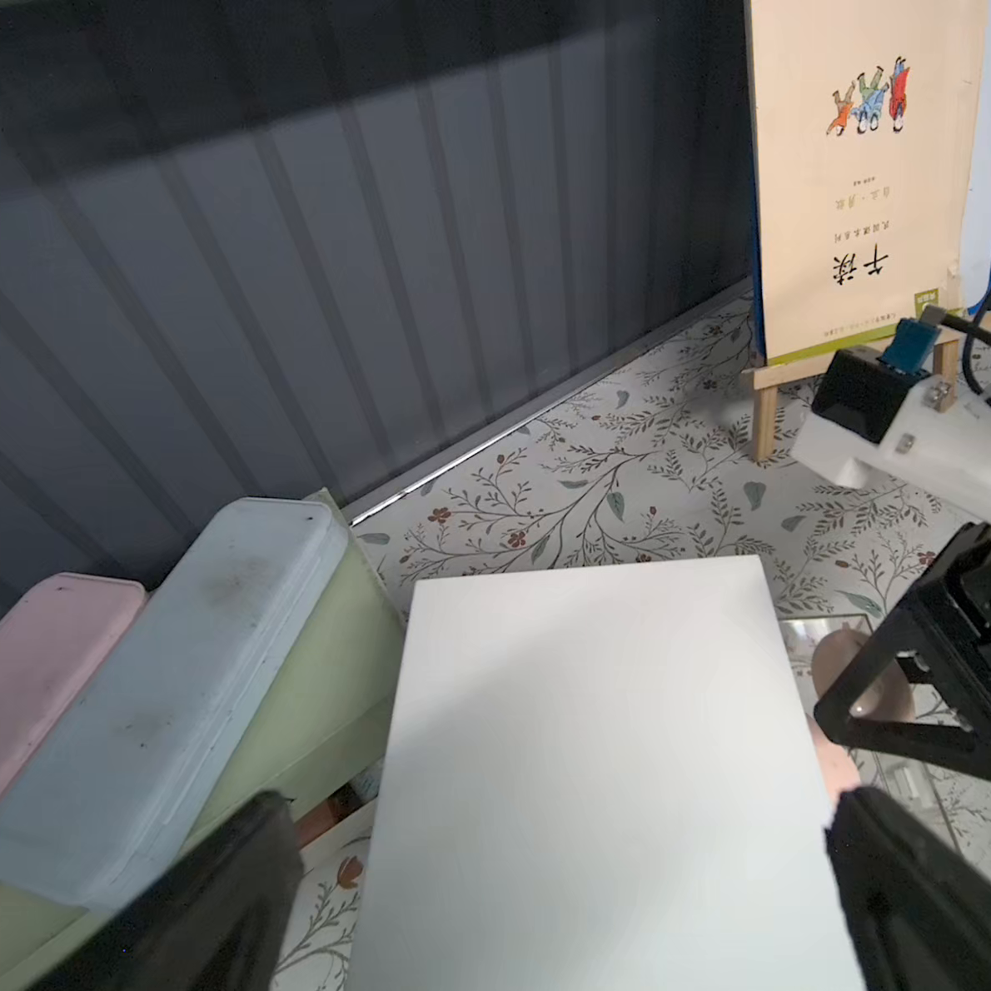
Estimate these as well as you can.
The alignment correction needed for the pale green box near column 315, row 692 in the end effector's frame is 129 millimetres left and 131 millimetres down.
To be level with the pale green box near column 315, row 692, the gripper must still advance 159 millimetres.
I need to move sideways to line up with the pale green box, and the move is 129 millimetres left.
